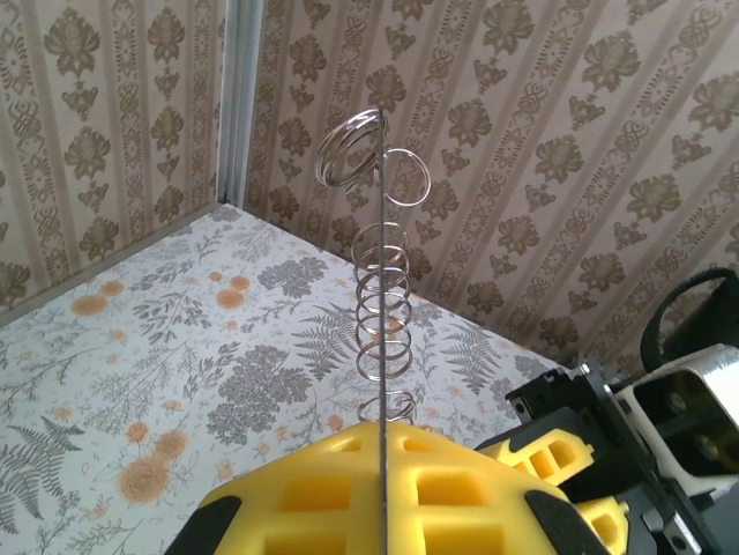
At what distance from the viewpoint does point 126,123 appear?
626mm

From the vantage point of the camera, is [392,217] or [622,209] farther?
[392,217]

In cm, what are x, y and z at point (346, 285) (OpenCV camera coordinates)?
(-4.5, 1.2, 77.2)

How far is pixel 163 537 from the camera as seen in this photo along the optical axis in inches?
16.31

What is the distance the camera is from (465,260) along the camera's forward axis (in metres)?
0.79

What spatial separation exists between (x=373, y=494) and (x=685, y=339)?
0.25 meters

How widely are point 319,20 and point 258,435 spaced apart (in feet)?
2.00

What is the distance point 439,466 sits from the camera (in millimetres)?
71

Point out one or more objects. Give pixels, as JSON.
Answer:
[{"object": "disc", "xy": [381, 290]}]

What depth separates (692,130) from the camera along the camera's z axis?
0.58 meters

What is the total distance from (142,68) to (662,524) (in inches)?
28.58

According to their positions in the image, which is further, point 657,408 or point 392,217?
point 392,217

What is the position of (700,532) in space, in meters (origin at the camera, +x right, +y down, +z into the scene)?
(0.145, 0.113, 0.198)

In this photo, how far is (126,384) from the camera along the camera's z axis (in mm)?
523

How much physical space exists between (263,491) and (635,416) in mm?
200

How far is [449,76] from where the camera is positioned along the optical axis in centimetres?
65.9

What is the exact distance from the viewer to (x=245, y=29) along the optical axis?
72.7cm

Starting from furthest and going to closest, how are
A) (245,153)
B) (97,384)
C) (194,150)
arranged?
1. (245,153)
2. (194,150)
3. (97,384)
